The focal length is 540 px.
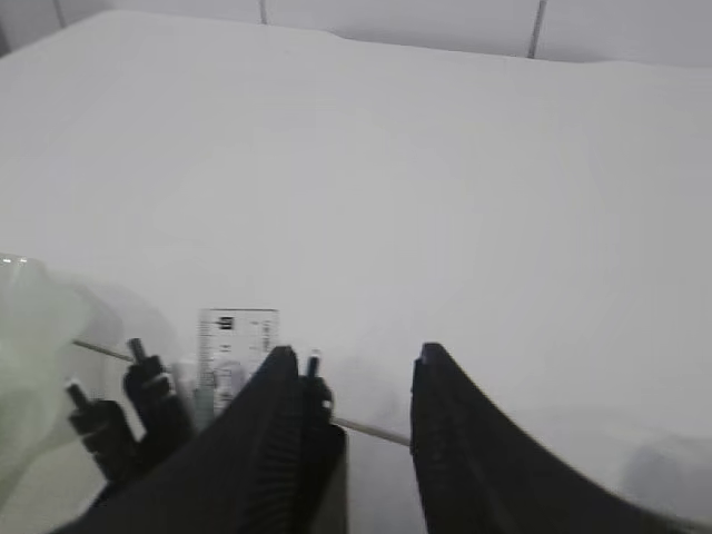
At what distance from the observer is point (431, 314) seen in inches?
15.18

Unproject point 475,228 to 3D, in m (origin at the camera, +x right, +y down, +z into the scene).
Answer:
(0.098, -0.014, 0.456)

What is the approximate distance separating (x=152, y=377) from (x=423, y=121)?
1.501 feet

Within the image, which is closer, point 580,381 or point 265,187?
point 580,381

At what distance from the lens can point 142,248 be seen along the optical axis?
0.449 metres

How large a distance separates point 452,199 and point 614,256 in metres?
0.140

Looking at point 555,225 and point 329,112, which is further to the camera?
point 329,112

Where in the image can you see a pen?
[314,377]

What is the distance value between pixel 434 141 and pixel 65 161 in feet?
1.236

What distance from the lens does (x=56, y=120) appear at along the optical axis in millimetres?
626

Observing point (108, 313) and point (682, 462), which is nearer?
point (682, 462)

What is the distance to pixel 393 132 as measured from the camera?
58.4 cm

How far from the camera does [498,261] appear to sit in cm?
42.5

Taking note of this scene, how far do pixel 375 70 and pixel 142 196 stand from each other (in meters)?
0.347

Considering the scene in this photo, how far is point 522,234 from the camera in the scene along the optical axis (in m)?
0.449

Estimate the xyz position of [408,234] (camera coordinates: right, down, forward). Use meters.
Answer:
(0.042, -0.010, 0.454)

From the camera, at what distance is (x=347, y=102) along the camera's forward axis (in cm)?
64.0

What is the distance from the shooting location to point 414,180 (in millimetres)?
514

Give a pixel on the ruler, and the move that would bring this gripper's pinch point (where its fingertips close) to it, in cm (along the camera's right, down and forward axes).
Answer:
(236, 346), offset (-4.6, 1.3, 8.9)
